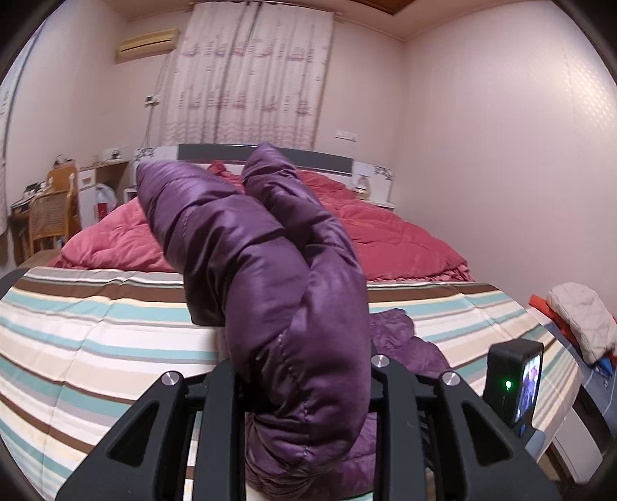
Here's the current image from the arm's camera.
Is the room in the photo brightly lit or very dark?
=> Brightly lit
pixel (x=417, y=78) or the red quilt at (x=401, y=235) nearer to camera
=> the red quilt at (x=401, y=235)
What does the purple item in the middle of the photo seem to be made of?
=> It seems to be made of a soft, slightly shiny fabric.
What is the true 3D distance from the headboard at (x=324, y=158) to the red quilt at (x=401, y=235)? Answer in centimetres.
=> 155cm
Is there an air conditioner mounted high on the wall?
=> Yes, there is an air conditioner high on the wall at the upper left.
